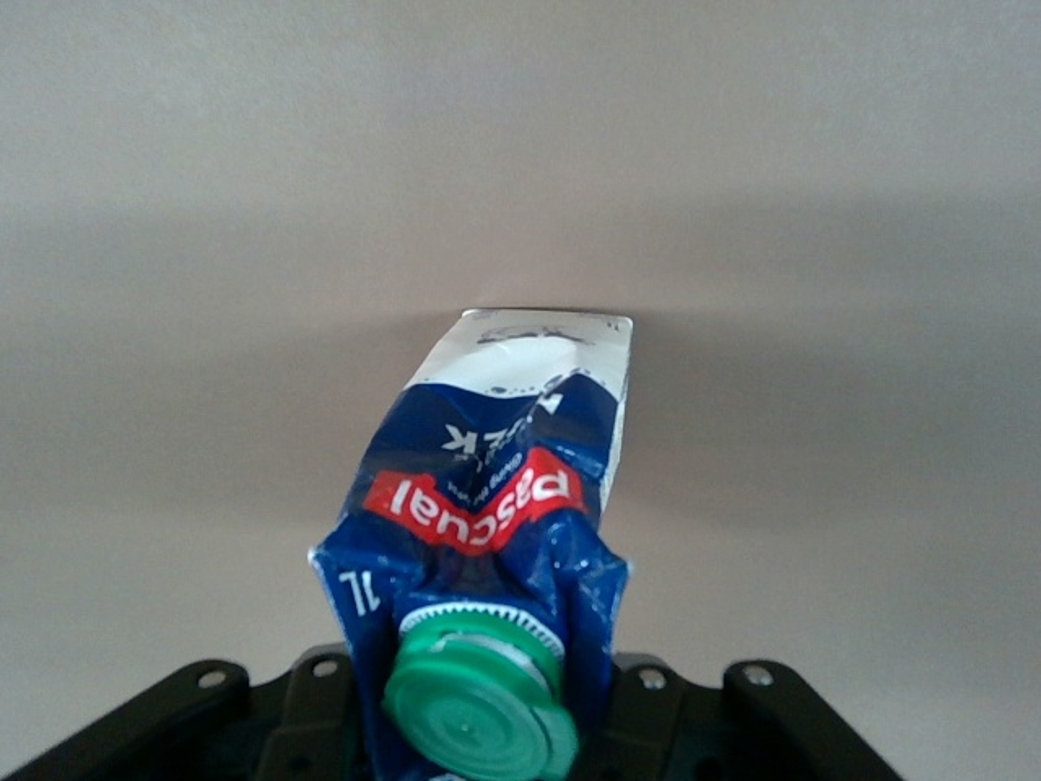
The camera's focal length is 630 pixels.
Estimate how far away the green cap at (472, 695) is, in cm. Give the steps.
Physical span ~ 3.1 cm
Endpoints: (386, 695), (560, 695)
Span in the image = 560 - 386 = 174 px
Depth = focal length * physical span / span in the image = 630 * 3.1 / 174 = 11.2 cm
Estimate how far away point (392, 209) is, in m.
0.269
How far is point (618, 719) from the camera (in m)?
0.103
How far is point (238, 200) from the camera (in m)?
0.272
